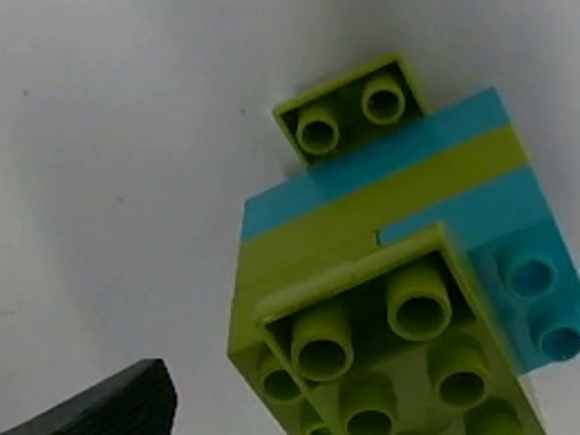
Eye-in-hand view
What's the camera depth reading for the yellow-green lego at [337, 117]? Measure in centimeters. Roughly is fine. Write numbers in words.
twenty-one centimetres
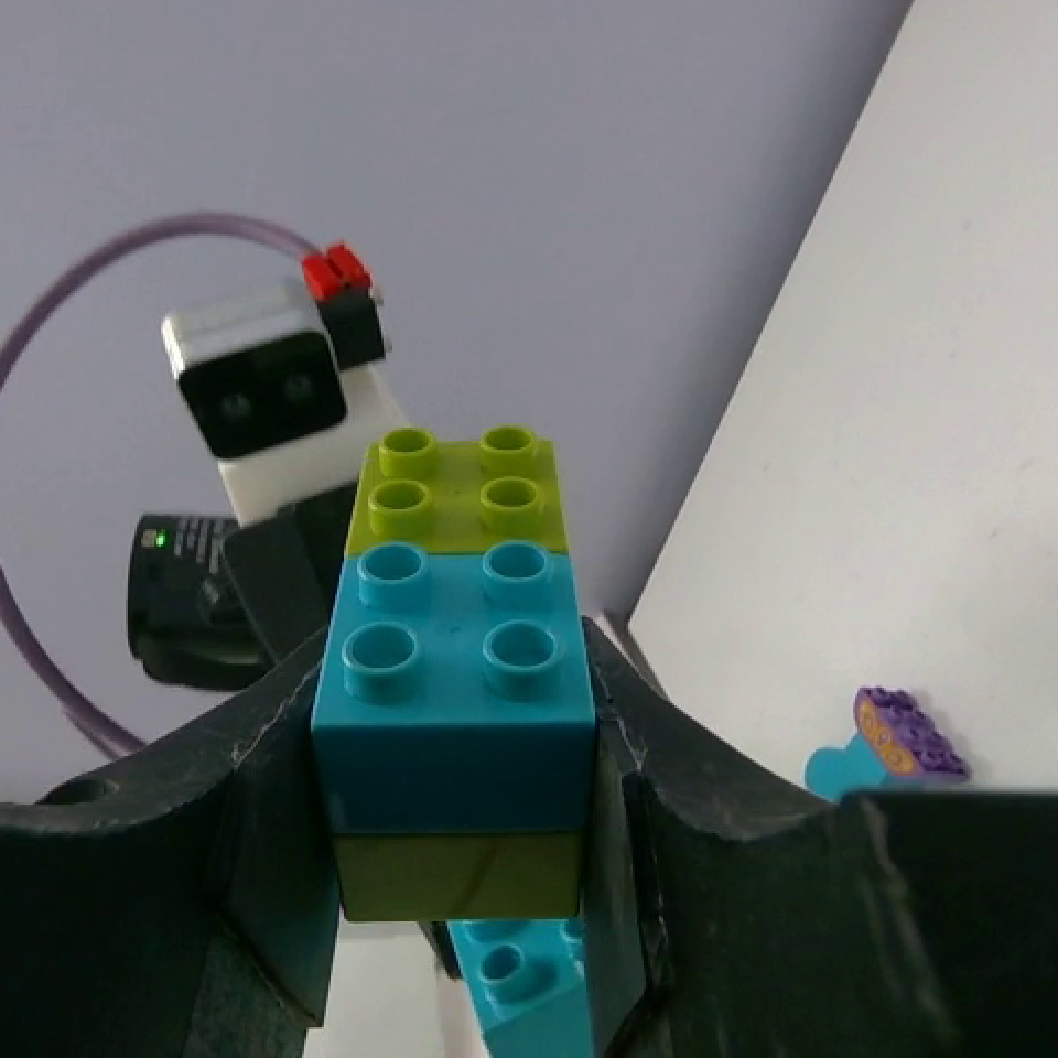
What's the camera depth reading for the cyan lego at [452, 706]? Measure in centimeters. Roughly is fine. Write numbers in words.
ten centimetres
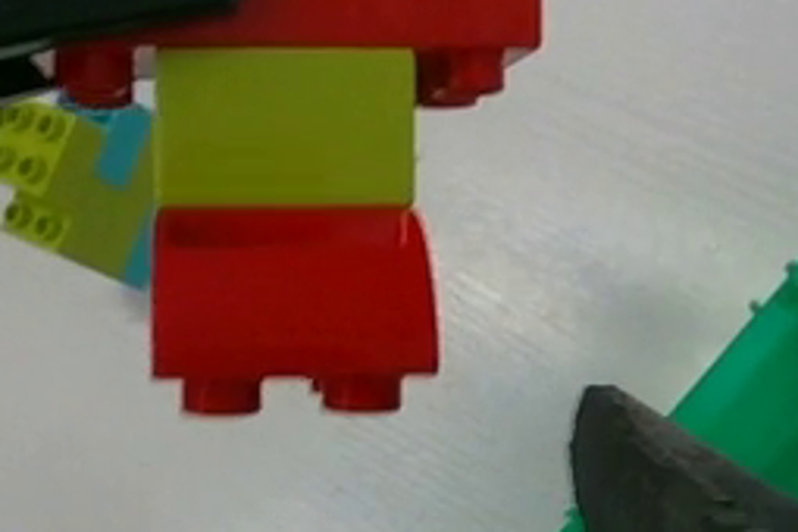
What's the camera depth reading for the yellow-green brick at [264, 126]? Measure in centimeters. Roughly is fine. Write numbers in words.
fifteen centimetres
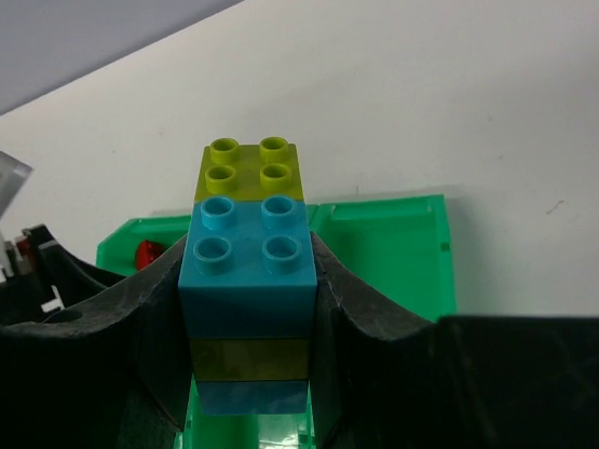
What's the camera depth reading for the yellow-green lego at [244, 173]? Measure in centimeters. Roughly is fine. Write numbers in words.
thirteen centimetres
